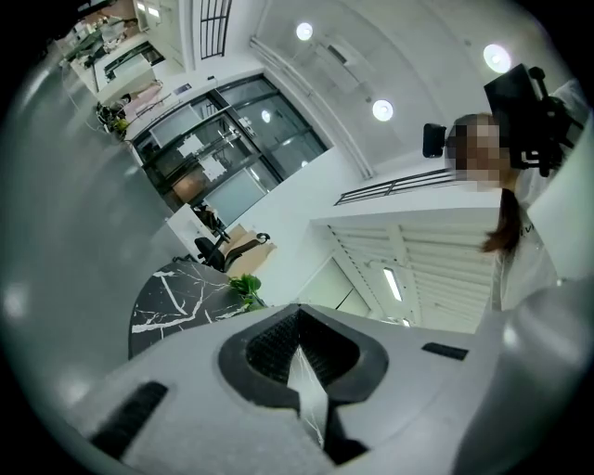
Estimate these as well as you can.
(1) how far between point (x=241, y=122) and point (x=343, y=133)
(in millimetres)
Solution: Around 2796 millimetres, point to point.
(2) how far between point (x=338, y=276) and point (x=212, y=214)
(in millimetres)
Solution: Around 3751 millimetres, point to point.
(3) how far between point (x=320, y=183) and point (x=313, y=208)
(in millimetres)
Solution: Around 731 millimetres, point to point.
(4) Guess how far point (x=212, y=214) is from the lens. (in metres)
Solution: Roughly 2.464 metres from the viewpoint.
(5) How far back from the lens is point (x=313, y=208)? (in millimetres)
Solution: It's 3543 millimetres away.
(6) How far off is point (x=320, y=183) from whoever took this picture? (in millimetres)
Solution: Somewhere near 3577 millimetres.
